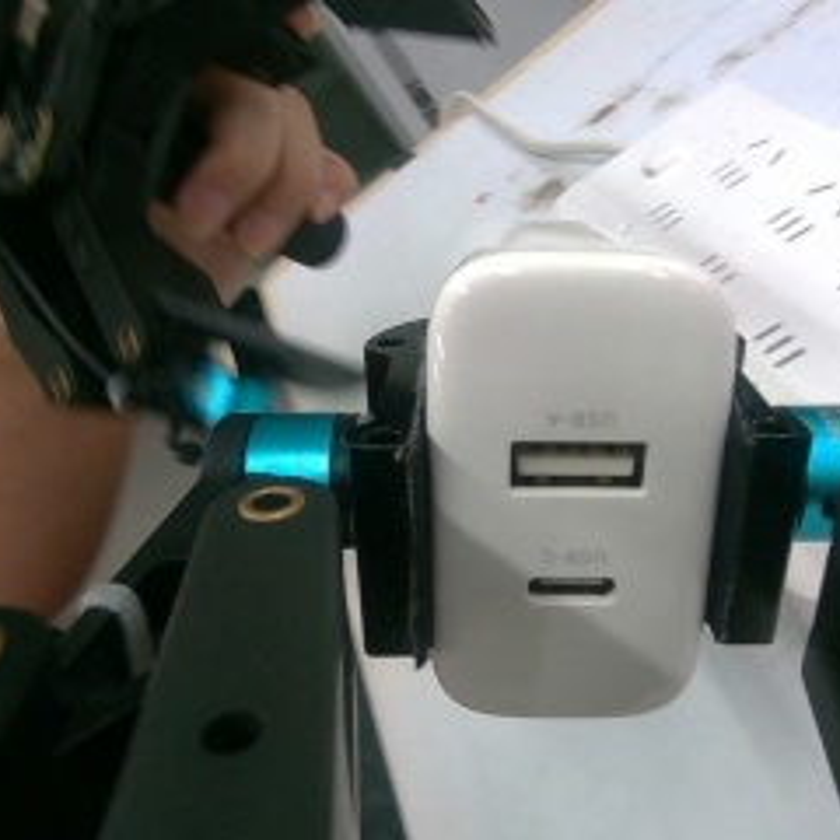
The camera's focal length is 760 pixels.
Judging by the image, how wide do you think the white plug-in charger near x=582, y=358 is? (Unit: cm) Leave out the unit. 3.4
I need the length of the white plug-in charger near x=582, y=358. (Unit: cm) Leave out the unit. 5.9
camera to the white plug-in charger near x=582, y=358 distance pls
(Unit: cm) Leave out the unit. 8.5
